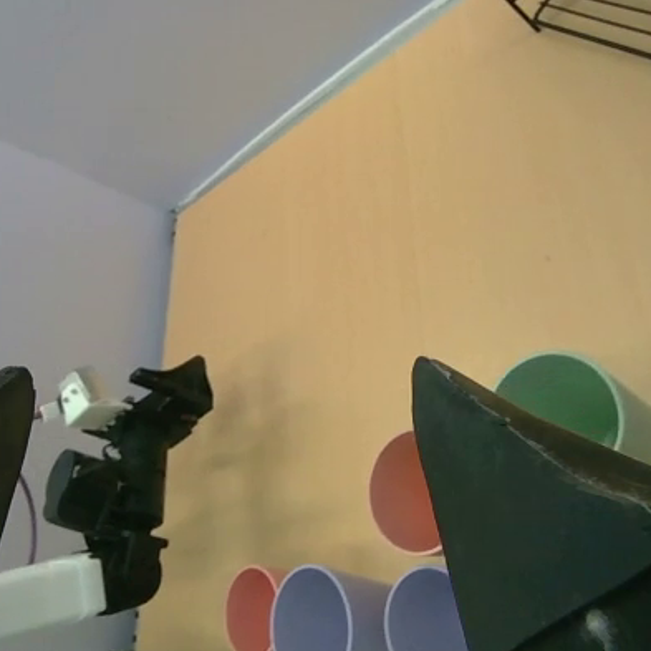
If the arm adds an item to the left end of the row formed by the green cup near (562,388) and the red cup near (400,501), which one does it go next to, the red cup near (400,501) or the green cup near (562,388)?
the red cup

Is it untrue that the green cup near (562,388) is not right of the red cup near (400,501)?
yes

